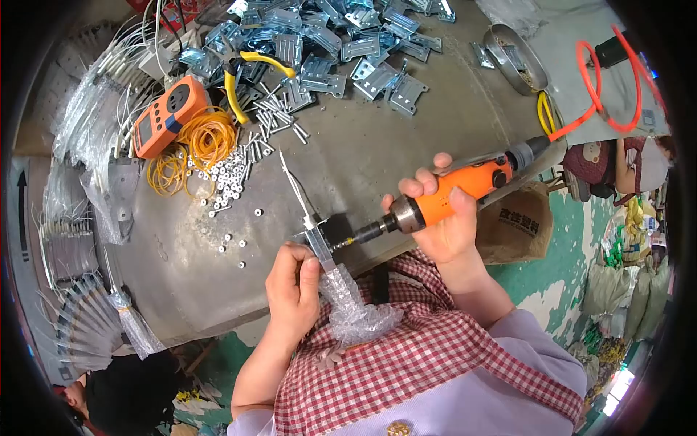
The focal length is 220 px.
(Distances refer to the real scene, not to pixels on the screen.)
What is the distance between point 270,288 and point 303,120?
8.23 inches

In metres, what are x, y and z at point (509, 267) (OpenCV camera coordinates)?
(1.037, 0.309, 1.081)

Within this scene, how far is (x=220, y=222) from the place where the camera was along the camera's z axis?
27.3cm

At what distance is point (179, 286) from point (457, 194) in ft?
1.298

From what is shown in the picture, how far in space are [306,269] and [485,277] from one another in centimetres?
23.0

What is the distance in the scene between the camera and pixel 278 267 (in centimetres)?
21.4

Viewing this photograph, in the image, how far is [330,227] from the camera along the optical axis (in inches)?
12.91

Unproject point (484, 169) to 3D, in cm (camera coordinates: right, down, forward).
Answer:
(14.1, -4.8, 18.6)

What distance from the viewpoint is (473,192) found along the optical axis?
0.190 metres

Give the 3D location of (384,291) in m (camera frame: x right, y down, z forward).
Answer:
(0.062, 0.112, 0.323)

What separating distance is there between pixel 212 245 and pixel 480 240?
104.3cm

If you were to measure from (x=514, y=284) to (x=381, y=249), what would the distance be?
4.795 feet

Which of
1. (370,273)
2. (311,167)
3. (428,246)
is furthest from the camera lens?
(370,273)

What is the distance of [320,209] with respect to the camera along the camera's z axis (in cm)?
27.7

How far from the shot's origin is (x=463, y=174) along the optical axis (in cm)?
19.1

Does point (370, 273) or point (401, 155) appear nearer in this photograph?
point (401, 155)

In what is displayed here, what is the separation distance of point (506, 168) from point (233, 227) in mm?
335

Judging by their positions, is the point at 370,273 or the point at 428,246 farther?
the point at 370,273

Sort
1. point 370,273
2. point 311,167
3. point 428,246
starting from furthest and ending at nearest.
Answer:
point 370,273, point 311,167, point 428,246

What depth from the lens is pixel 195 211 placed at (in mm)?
271

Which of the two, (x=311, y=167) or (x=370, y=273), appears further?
(x=370, y=273)

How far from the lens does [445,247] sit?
22.8cm

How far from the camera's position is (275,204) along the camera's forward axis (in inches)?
10.83
